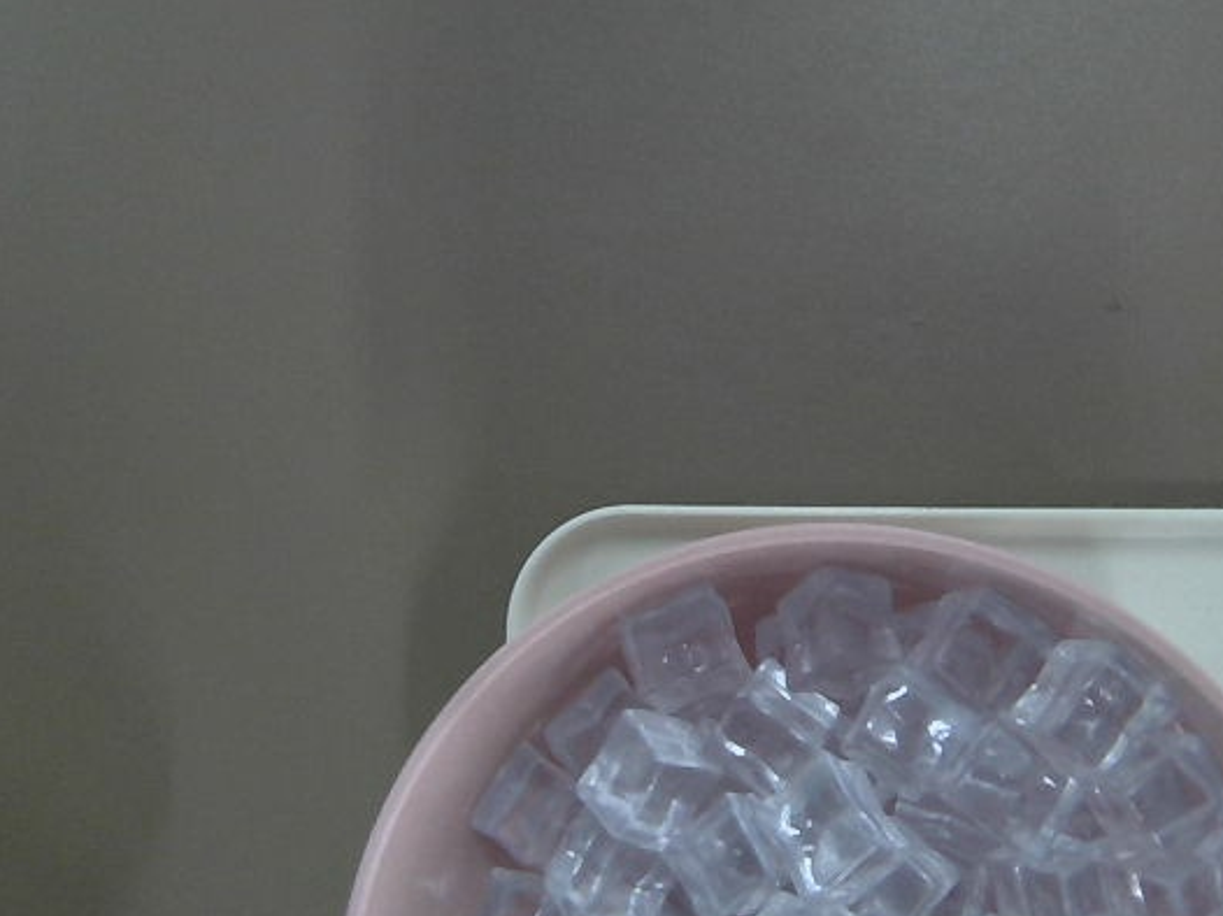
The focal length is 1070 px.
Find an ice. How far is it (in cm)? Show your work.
Location: (682, 649)
Edges: (631, 670), (734, 633)
Size in the image = √((734 - 631)² + (670 - 633)²) = 109 px
Real size ≈ 2.6 cm
Distance from the camera = focal length × real size / size in the image = 1070 × 2.6 / 109 = 25.5 cm
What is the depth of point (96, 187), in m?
0.341
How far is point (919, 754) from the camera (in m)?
0.238
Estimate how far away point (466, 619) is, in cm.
32.2
